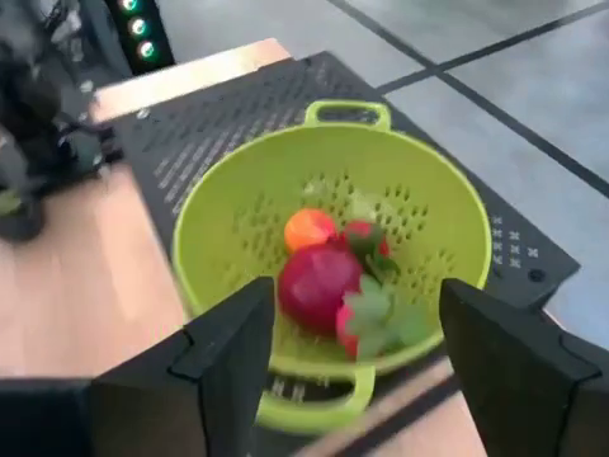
closer to camera (the spot at pixel x=206, y=304 vs the spot at pixel x=71, y=201) = spot at pixel x=206, y=304
line length the spot at pixel x=338, y=269 to the spot at pixel x=206, y=304 (centimetres) = 6.5
distance from camera to the spot at pixel x=338, y=269 (centimetres) = 20.7
the spot at pixel x=185, y=342 distance from lens (centimetres) = 7.1
depth of the spot at pixel x=67, y=161 (centimetres) = 54.3
the spot at pixel x=246, y=433 distance from viewpoint (centimetres) = 8.4
